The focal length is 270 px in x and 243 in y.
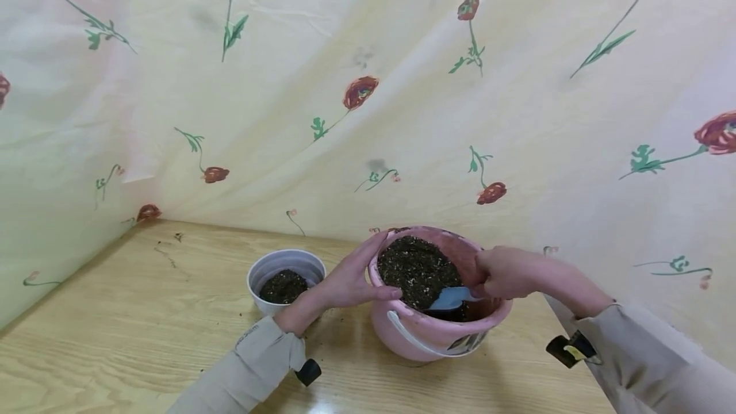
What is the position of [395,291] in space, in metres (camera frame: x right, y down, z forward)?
(0.049, 0.124, 0.361)

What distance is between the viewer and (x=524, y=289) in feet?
0.981

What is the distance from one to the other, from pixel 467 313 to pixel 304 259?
1.040ft

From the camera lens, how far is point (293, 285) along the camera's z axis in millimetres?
526

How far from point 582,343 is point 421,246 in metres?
0.267

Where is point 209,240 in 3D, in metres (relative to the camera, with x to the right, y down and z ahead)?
(-0.368, 0.092, 0.673)

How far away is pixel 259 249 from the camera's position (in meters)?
0.668

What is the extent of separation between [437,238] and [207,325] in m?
0.451

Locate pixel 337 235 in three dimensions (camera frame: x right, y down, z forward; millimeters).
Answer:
(-58, 86, 733)

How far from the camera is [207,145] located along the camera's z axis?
572 mm

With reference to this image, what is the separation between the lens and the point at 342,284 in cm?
37.7

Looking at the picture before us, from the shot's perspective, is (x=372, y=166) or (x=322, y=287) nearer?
(x=322, y=287)

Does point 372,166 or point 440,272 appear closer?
point 440,272

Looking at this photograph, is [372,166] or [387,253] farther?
[372,166]

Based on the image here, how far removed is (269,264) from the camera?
1.654 feet

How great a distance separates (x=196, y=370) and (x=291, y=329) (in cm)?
21.2

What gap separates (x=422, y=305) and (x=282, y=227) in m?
0.427

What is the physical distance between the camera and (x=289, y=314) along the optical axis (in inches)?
14.15

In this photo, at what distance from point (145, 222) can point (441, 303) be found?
0.740 metres

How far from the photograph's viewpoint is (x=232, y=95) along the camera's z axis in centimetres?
50.3

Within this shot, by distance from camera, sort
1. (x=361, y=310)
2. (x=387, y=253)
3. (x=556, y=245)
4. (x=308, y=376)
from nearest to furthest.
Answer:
(x=308, y=376) → (x=387, y=253) → (x=361, y=310) → (x=556, y=245)

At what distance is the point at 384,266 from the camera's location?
1.470ft

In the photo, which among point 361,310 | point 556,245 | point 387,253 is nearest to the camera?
point 387,253
